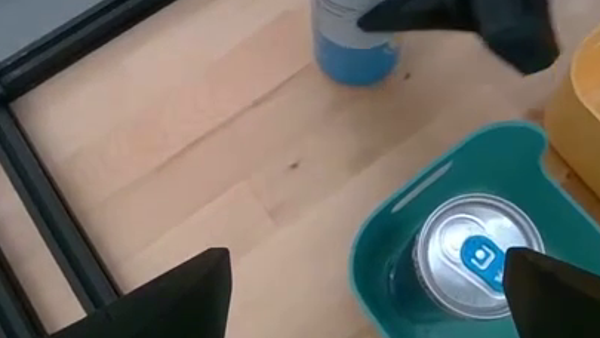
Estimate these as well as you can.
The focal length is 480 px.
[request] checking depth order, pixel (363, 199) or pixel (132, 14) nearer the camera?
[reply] pixel (363, 199)
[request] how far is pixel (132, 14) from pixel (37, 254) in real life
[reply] approximately 7.8 in
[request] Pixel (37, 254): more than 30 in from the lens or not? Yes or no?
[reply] no
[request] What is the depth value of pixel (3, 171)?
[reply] approximately 14.5 in
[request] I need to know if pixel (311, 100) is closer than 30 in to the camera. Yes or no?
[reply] yes
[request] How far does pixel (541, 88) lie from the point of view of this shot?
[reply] approximately 14.2 in
